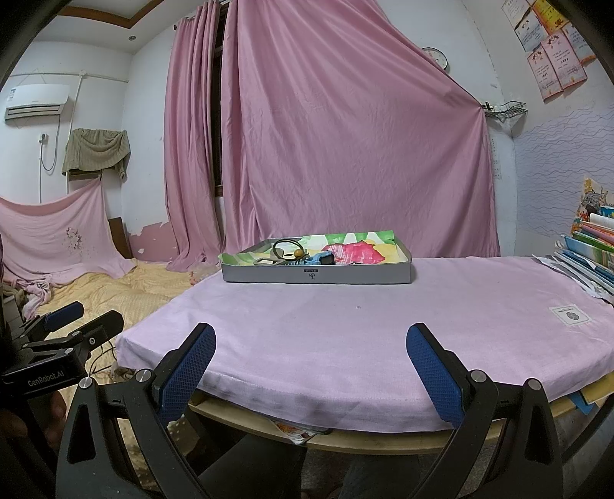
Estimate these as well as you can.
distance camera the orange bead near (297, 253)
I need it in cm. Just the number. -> 43.2
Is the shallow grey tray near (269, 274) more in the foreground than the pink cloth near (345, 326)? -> No
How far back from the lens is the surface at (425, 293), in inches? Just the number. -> 12.3
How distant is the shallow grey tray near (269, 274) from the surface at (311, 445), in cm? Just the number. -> 27.9
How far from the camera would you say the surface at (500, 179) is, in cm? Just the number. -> 98.9
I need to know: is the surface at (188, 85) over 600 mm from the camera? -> Yes
